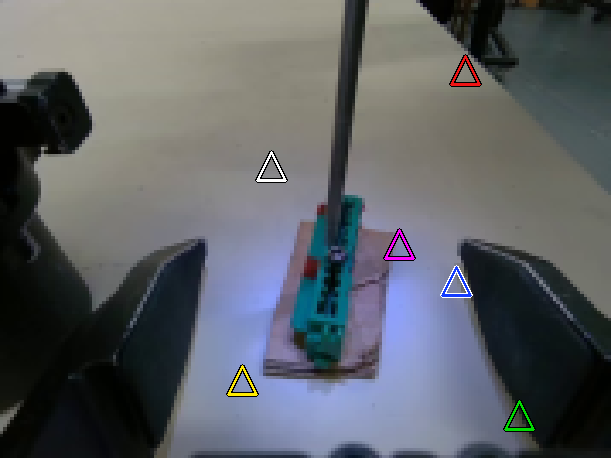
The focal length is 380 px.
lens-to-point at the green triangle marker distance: 3.1 inches
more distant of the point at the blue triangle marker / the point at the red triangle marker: The point at the red triangle marker
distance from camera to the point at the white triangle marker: 5.6 inches
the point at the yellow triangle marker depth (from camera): 3.4 inches
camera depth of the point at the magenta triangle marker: 4.4 inches
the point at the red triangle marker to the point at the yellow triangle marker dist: 7.8 inches
